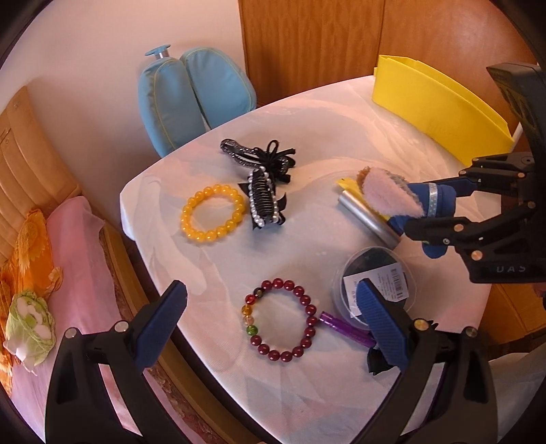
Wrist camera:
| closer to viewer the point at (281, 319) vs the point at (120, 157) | point at (281, 319) |
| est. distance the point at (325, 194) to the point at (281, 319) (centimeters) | 15 |
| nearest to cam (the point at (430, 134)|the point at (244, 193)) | point at (244, 193) |
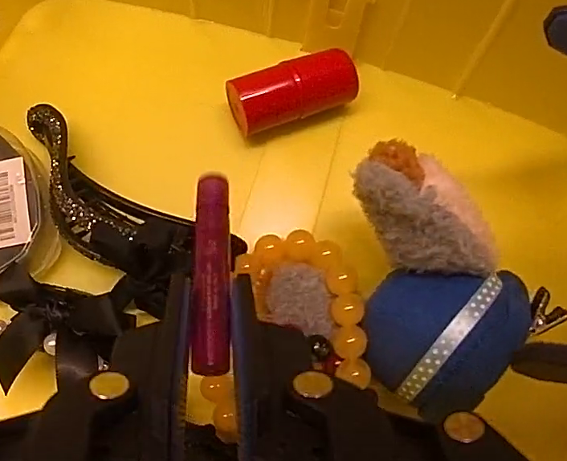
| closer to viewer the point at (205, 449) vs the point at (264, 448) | point at (264, 448) |
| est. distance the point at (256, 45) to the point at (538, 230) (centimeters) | 17 |
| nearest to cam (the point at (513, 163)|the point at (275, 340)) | point at (275, 340) |
